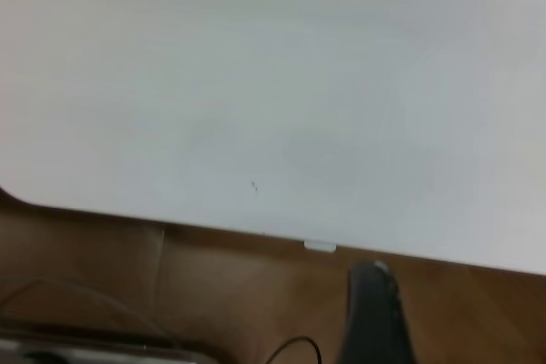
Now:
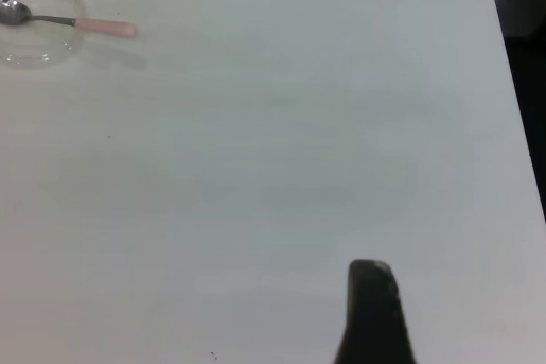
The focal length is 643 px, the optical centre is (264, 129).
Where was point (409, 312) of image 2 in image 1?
[462, 169]
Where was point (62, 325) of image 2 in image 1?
[101, 134]
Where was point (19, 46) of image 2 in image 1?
out of view
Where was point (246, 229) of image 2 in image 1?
[301, 60]
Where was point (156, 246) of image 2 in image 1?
[203, 66]
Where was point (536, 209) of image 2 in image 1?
out of view
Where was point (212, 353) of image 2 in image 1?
[251, 183]
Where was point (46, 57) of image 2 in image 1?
out of view
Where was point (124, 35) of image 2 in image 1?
out of view
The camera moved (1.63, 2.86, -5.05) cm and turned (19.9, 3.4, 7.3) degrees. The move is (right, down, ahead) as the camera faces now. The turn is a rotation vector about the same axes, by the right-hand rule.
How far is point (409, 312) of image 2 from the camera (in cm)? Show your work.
Same point in image 1: (462, 169)
Lens distortion: small
Corrected for the turn = (462, 169) rotated by (-19.9, -3.4, -7.3) degrees = (453, 379)
Parallax in y = 379 − 312 = 67 px
Pixels from centre = 379 − 129 = 250 px
Depth = (focal length × move down − pixels from centre × move ahead) ÷ parallax = (643 × 2.86 − 250 × (-5.05)) ÷ 67 = (1838.98 − (-1262.5)) ÷ 67 = 3101.48 ÷ 67 = 46.3 cm
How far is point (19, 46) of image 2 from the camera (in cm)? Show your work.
Same point in image 1: out of view, so can't triangulate
Depth ≈ 54.7 cm
